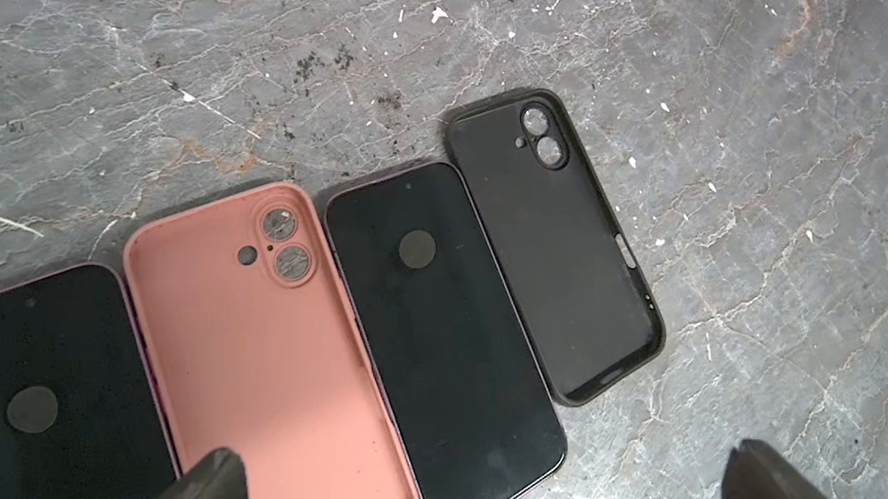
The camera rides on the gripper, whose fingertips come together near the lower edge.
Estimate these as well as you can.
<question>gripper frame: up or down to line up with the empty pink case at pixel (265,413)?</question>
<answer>You'd move down.</answer>
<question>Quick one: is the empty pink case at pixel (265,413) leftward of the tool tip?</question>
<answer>yes</answer>
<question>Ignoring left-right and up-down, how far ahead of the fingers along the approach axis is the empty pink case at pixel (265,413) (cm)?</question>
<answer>About 9.6 cm, forward only.</answer>
